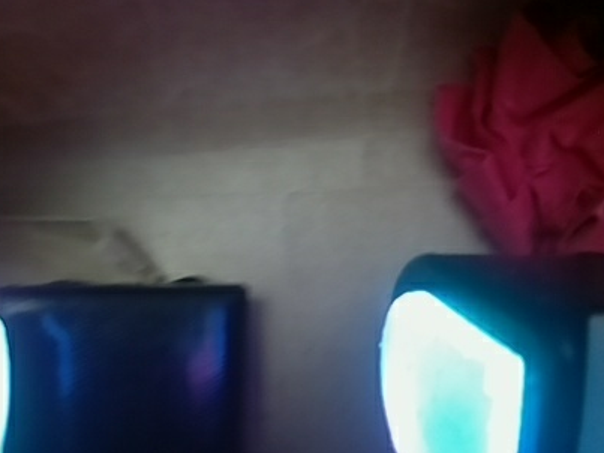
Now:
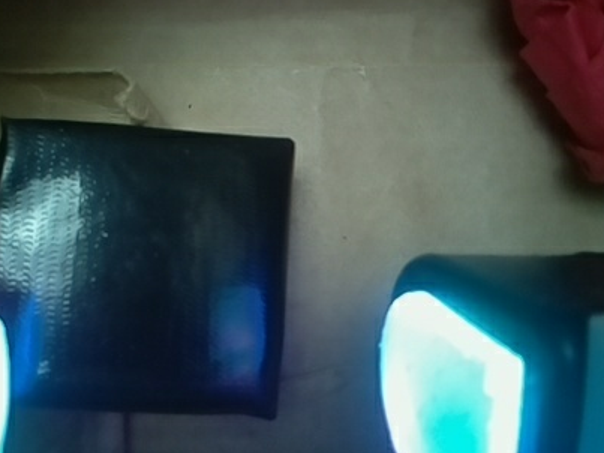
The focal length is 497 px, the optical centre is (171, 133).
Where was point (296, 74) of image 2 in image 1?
[259, 199]
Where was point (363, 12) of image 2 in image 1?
[316, 141]
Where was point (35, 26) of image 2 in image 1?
[28, 165]
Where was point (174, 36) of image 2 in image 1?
[149, 170]
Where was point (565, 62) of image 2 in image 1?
[490, 199]
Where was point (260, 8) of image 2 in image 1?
[223, 142]
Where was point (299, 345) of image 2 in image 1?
[271, 450]
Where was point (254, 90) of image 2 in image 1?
[222, 216]
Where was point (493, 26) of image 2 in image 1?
[437, 147]
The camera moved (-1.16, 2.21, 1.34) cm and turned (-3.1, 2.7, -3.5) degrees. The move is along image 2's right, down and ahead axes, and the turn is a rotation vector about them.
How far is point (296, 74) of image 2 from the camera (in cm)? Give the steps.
Match in image 1: (259, 199)
Lens distortion: small
Corrected for the turn = (259, 199) rotated by (3.1, -2.7, 3.5) degrees = (231, 176)
Parallax in y = 176 - 74 = 102 px
Pixels from centre = 176 - 133 = 43 px
Depth = (focal length × move down - pixels from centre × move ahead) / parallax = (497 × 2.21 - 43 × 1.34) / 102 = (1098.37 - 57.62) / 102 = 1040.75 / 102 = 10.2 cm
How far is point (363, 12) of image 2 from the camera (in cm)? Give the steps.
Match in image 1: (316, 141)
Lens distortion: small
Corrected for the turn = (316, 141) rotated by (3.1, -2.7, 3.5) degrees = (291, 122)
Parallax in y = 122 - 12 = 110 px
Pixels from centre = 122 - 133 = -11 px
Depth = (focal length × move down - pixels from centre × move ahead) / parallax = (497 × 2.21 - (-11) × 1.34) / 110 = (1098.37 - (-14.74)) / 110 = 1113.11 / 110 = 10.1 cm
